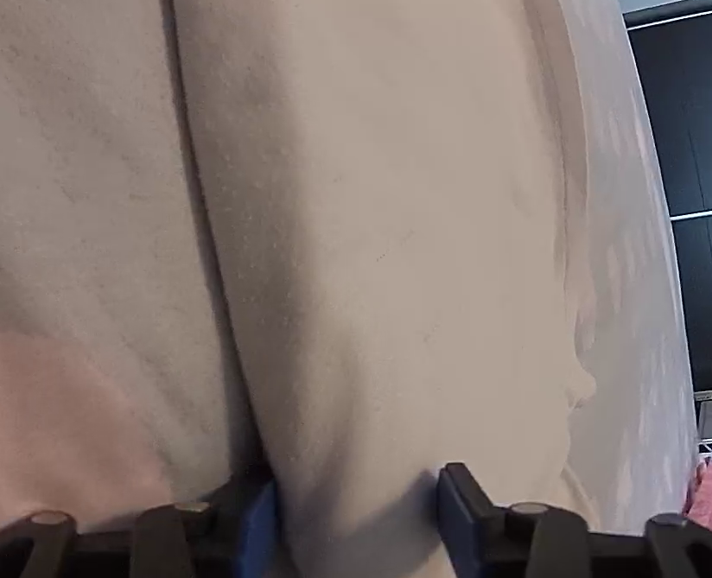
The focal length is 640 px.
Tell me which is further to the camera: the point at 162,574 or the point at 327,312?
the point at 327,312

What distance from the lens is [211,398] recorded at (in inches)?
5.52

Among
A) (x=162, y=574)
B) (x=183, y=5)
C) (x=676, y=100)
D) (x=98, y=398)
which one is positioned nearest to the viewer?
(x=162, y=574)

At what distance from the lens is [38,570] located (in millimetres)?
71

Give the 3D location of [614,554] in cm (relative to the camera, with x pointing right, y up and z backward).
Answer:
(3.9, -4.0, -8.6)

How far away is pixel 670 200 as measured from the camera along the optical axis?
87.48 inches

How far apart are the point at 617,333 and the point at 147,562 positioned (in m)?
0.600

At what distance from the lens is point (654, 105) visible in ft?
7.221

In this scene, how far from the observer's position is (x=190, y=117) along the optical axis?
0.144m

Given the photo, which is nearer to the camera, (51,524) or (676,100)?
(51,524)

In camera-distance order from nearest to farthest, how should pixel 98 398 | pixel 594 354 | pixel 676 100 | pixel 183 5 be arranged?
pixel 98 398 → pixel 183 5 → pixel 594 354 → pixel 676 100

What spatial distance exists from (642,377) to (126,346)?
0.718m

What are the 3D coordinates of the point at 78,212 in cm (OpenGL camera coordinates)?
(-5.4, 1.5, -11.7)

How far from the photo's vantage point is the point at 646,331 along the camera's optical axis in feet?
2.635

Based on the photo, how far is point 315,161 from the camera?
0.147 m

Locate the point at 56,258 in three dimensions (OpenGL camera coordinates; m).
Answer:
(-0.056, 0.006, -0.112)

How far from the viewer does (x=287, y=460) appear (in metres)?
0.139

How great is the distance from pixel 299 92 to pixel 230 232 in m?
0.037

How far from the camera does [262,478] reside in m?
0.139

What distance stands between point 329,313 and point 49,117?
2.90 inches

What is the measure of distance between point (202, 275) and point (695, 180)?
2435 mm

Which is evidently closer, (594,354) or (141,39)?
(141,39)

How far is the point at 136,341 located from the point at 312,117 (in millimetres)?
65
